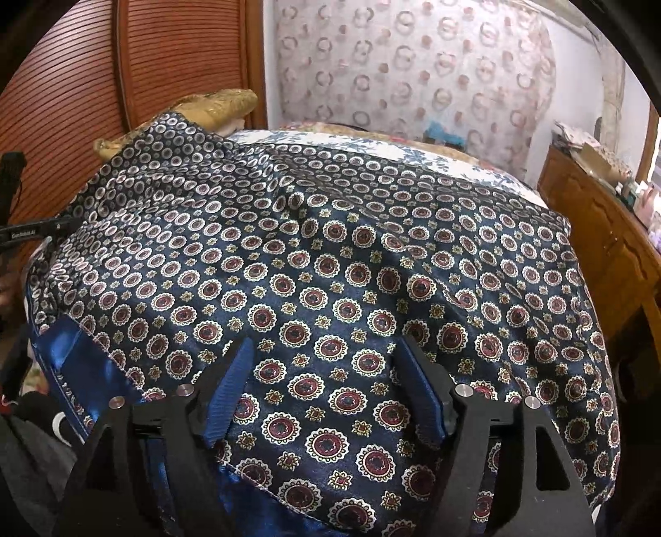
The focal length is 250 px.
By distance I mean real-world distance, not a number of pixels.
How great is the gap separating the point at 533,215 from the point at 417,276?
175 mm

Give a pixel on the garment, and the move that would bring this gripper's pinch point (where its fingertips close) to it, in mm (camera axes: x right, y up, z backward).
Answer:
(330, 269), offset (3, 39, -23)

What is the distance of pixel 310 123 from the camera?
4.157 feet

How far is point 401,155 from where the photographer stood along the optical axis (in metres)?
0.31

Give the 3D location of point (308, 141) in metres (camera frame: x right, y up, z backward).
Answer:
(-0.024, 0.202, -0.353)

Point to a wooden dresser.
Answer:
(598,231)

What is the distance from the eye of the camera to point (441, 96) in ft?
4.72

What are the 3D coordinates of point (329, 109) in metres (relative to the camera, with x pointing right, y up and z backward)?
(0.047, 1.392, -1.839)

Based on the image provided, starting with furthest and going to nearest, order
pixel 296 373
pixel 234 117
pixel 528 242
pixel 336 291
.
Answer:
pixel 234 117 → pixel 528 242 → pixel 336 291 → pixel 296 373

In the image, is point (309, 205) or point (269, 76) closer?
point (309, 205)

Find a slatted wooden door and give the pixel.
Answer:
[83, 83]

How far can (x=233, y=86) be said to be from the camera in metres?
0.98

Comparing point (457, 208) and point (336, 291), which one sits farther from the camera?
point (457, 208)

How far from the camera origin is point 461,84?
1292mm

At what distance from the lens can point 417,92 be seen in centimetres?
149.1

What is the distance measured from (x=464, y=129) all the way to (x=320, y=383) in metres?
2.13

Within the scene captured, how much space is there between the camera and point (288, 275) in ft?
0.49

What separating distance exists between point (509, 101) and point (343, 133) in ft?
4.51

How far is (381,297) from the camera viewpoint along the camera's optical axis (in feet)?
0.45

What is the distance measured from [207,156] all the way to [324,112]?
2009mm
